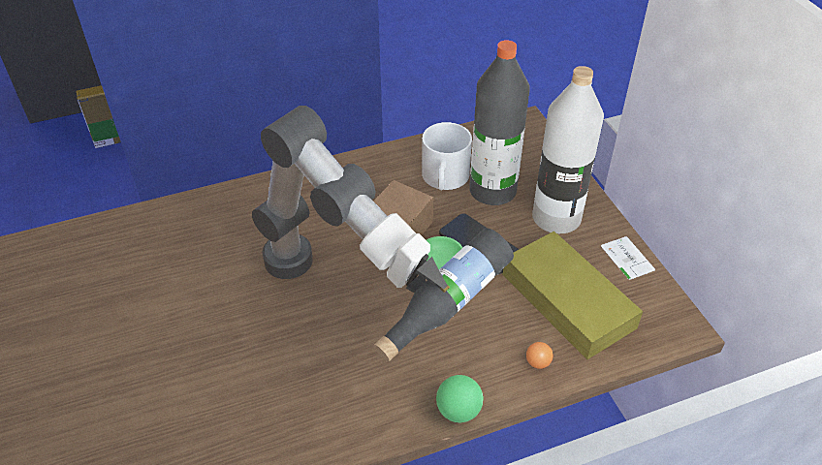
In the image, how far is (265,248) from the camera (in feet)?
4.40

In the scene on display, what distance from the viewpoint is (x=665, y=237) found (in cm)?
176.7

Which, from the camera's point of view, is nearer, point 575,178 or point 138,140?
point 575,178

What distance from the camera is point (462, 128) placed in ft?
4.86

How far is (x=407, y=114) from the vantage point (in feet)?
10.26

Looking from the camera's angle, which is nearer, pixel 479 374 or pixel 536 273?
pixel 479 374

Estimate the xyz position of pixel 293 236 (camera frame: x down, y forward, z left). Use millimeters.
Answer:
(7, 1297, 191)

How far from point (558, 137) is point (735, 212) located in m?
0.47

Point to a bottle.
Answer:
(568, 155)

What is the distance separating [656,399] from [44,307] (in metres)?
1.43

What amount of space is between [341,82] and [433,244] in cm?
129.2

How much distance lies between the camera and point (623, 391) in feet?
7.09

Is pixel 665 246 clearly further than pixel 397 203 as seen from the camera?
Yes

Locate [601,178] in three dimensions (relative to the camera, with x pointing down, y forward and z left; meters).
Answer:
(-0.191, 2.835, -0.675)

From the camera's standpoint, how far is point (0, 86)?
325.8 cm

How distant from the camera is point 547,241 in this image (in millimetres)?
1336

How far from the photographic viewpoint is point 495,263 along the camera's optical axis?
1104mm

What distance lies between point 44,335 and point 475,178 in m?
0.76

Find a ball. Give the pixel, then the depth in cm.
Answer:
(459, 398), 110.8 cm
